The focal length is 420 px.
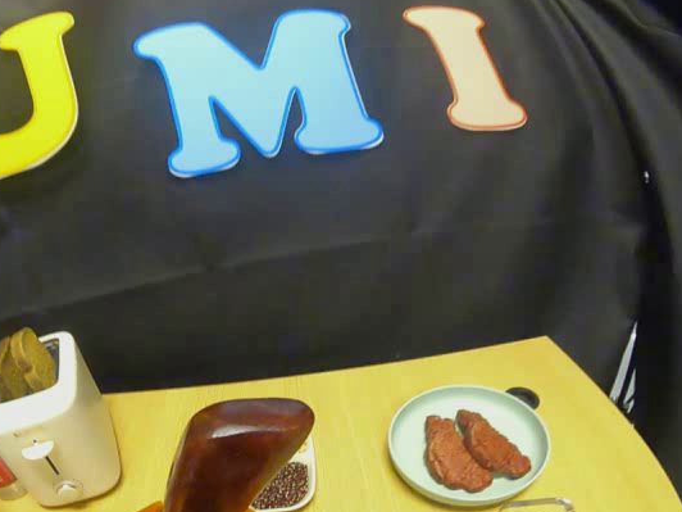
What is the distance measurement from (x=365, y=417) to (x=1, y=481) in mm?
493

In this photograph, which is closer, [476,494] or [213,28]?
[476,494]

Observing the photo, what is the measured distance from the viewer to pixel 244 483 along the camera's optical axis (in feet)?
0.228

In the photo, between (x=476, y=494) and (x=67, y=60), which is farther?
(x=67, y=60)

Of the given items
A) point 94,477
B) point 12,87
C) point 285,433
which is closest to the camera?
point 285,433

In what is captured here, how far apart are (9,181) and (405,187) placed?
2.160 feet

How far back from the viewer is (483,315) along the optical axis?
0.800 meters

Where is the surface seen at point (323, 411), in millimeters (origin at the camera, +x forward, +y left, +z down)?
(539, 15, 240)

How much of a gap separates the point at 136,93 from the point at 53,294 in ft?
1.353

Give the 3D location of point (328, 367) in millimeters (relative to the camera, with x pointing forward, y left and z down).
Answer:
(753, 17, 233)

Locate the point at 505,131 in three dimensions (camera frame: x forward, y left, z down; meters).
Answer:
(0.724, -0.339, -0.277)

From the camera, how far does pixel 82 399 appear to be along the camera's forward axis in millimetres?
360

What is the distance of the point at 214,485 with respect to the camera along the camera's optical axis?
6.8 centimetres

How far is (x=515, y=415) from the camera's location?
478mm

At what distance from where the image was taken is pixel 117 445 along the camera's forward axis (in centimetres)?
44.8

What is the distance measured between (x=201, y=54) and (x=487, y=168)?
0.530 m

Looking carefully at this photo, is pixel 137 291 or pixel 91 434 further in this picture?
pixel 137 291

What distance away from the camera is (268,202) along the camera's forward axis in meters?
0.659

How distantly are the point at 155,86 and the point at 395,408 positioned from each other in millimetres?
643

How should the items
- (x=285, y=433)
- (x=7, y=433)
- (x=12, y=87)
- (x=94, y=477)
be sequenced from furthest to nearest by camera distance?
(x=12, y=87)
(x=94, y=477)
(x=7, y=433)
(x=285, y=433)

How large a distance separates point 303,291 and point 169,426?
0.335 meters

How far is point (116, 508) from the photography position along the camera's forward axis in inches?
13.26

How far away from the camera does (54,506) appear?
312 millimetres
